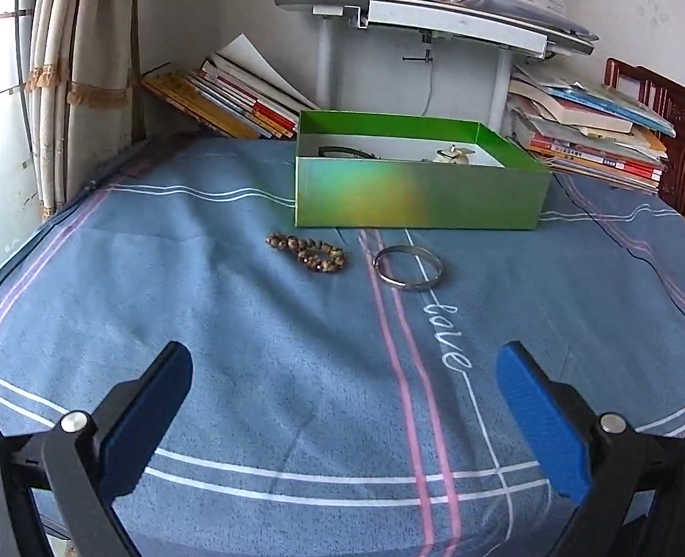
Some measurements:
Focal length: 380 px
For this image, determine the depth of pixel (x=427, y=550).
Approximately 0.147m.
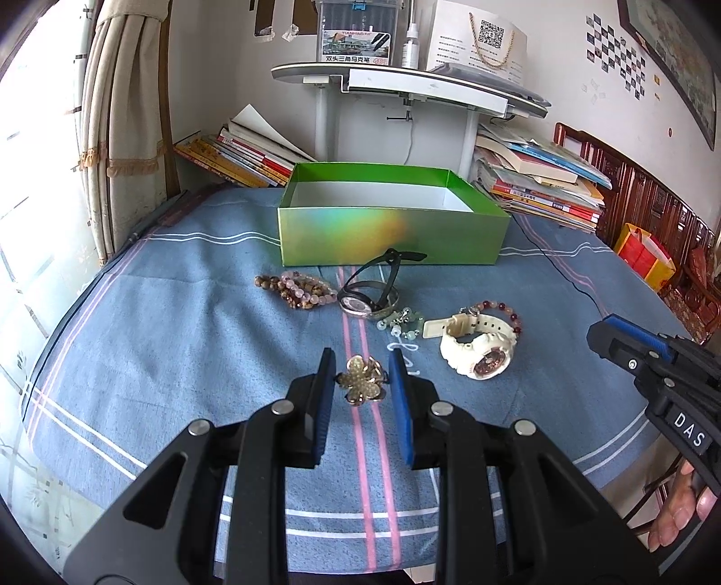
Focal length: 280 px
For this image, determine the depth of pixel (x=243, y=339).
Approximately 0.222m.
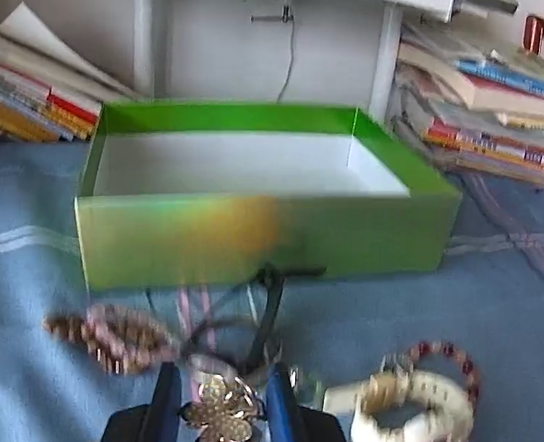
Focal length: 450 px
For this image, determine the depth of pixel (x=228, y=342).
Approximately 0.267m.
